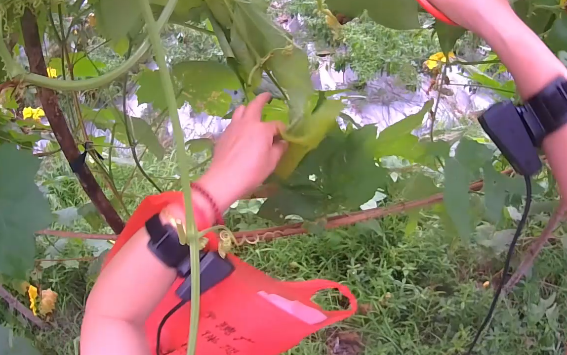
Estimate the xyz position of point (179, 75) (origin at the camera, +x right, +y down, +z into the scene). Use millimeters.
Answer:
(-208, -191, 547)

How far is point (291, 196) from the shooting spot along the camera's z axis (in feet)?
1.651

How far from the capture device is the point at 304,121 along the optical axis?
1.230ft

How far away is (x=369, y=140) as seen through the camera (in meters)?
0.503

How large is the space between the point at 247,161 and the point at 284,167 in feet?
0.333

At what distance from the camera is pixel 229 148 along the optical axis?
1.081ft

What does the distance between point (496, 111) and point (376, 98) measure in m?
2.637

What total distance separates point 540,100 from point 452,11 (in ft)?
0.355

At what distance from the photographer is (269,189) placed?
52.1 centimetres

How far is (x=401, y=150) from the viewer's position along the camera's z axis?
22.56 inches

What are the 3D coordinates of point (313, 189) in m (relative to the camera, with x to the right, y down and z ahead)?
(0.055, 0.023, 0.557)

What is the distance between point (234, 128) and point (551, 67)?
12.94 inches

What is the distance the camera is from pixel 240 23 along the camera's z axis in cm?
38.5

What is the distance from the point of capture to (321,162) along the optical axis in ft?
1.798

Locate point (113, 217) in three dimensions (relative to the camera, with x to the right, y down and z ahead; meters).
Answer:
(-0.334, 0.086, 0.528)

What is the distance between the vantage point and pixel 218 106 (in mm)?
689
